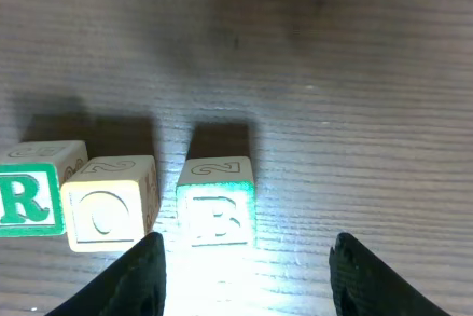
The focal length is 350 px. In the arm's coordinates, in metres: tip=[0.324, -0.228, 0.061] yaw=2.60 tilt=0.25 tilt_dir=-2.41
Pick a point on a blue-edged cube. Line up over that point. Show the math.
Blue-edged cube: at (214, 190)
Spot straight below the gripper: (235, 197)
Gap right in the picture ≈ -0.007 m
Gap up in the picture ≈ 0.003 m
Picture right, in the arm's axes = (cos(yaw), sin(yaw)) = (cos(2.60), sin(2.60)) = (-0.857, 0.516)
Picture up, in the arm's axes = (-sin(yaw), cos(yaw)) = (-0.516, -0.857)
Move = gap right × picture right + gap up × picture up = -0.007 × (-0.857, 0.516) + 0.003 × (-0.516, -0.857) = (0.004, -0.006) m
New position = tip + move = (0.324, -0.228) + (0.004, -0.006) = (0.328, -0.234) m
Distance to move = √(0.004² + (-0.006)²) = 0.007 m
Lined up already (within 0.02 m)? 0.007 < 0.02, so yes
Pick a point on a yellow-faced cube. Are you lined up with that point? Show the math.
Yellow-faced cube: at (109, 193)
Spot straight below the gripper: (235, 197)
Gap right in the picture ≈ -0.046 m
Gap up in the picture ≈ 0.001 m
Picture right, in the arm's axes = (cos(yaw), sin(yaw)) = (cos(2.60), sin(2.60)) = (-0.857, 0.516)
Picture up, in the arm's axes = (-sin(yaw), cos(yaw)) = (-0.516, -0.857)
Move = gap right × picture right + gap up × picture up = -0.046 × (-0.857, 0.516) + 0.001 × (-0.516, -0.857) = (0.039, -0.025) m
New position = tip + move = (0.324, -0.228) + (0.039, -0.025) = (0.363, -0.253) m
Distance to move = √(0.039² + (-0.025)²) = 0.046 m
Lined up (within 0.02 m)? 0.046 ≥ 0.02, so no
